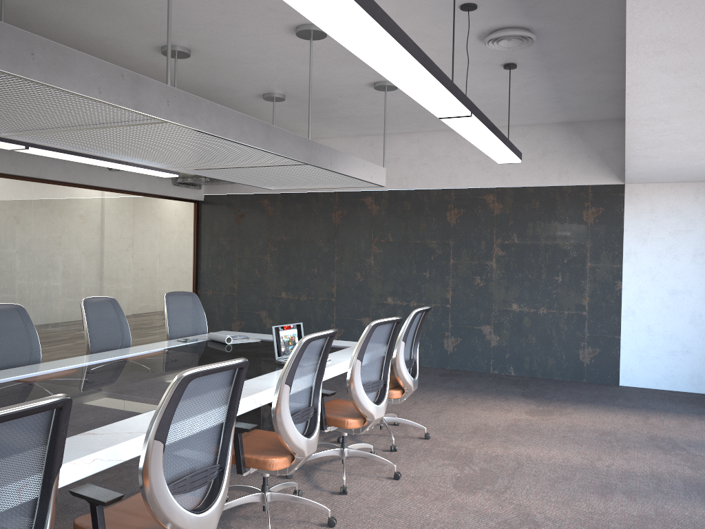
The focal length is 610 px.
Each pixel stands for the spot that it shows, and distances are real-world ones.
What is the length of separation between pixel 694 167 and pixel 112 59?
227 inches

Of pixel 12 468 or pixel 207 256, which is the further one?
pixel 207 256

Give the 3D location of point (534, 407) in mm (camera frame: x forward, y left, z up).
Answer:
(6502, -1939, -1521)

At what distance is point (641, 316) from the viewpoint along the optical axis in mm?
7605

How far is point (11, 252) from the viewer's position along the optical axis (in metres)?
7.24

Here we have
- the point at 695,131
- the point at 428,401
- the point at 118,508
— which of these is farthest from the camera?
the point at 428,401

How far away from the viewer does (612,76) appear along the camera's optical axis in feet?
19.3

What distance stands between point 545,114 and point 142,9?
4.94 m

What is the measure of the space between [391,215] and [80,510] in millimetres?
6098

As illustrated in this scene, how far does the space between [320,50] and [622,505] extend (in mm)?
4187

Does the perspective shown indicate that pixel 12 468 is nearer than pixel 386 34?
Yes

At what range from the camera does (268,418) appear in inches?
196

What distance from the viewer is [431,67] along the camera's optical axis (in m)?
2.95

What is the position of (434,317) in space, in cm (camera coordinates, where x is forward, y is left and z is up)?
(869, -116, -76)

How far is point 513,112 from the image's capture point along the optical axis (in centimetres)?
742

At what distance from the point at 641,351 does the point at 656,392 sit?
52 centimetres

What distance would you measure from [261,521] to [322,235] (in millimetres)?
6112

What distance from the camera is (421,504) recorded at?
391 centimetres

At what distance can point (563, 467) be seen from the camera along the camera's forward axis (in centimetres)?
466

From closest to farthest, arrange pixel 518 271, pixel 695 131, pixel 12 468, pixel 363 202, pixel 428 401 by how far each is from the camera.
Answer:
pixel 12 468 → pixel 695 131 → pixel 428 401 → pixel 518 271 → pixel 363 202

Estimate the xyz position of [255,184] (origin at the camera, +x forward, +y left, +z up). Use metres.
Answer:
(6.49, 1.04, 0.85)

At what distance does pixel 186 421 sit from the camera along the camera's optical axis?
2.47 meters

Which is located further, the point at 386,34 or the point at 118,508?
the point at 118,508
